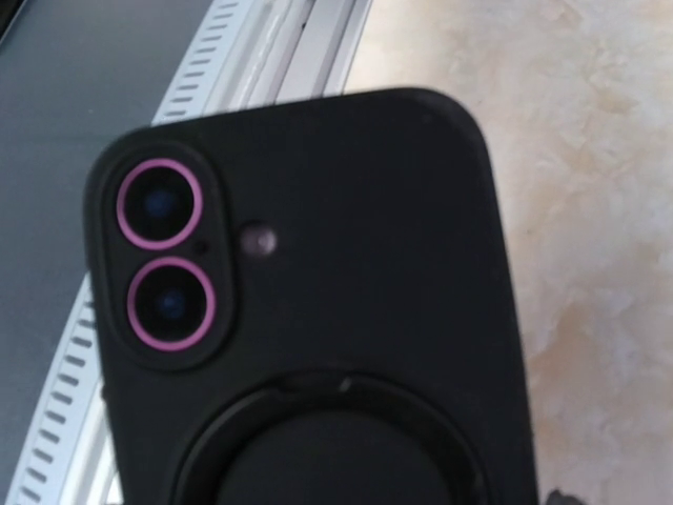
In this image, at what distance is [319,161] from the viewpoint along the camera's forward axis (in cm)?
9.1

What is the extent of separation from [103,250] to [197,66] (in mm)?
285

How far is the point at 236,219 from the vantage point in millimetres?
91

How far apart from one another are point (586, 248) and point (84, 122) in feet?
1.11

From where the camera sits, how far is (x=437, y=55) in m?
0.28

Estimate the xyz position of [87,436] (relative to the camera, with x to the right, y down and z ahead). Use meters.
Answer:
(-0.125, 0.094, 0.253)

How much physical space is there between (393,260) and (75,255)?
0.908ft

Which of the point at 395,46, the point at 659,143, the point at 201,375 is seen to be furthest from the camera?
the point at 395,46

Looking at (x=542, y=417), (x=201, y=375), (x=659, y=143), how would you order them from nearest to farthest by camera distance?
(x=201, y=375)
(x=542, y=417)
(x=659, y=143)

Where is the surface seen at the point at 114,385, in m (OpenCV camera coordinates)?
(-0.038, 0.023, 0.088)

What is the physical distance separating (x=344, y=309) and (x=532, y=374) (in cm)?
13.6

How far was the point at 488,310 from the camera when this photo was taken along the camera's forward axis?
0.287ft

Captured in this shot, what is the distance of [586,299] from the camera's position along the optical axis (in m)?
0.20

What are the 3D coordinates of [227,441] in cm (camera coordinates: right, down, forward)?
(-1.7, 3.1, 8.6)

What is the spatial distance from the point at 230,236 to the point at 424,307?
0.04 meters

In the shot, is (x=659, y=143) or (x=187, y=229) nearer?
(x=187, y=229)

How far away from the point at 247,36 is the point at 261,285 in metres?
0.29

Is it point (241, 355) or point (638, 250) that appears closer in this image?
point (241, 355)

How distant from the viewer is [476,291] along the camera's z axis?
0.09 m

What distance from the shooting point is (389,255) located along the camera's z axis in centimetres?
8.9

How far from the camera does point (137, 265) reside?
89 millimetres

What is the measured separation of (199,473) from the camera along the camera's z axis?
0.09 meters

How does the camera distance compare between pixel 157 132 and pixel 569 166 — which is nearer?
pixel 157 132
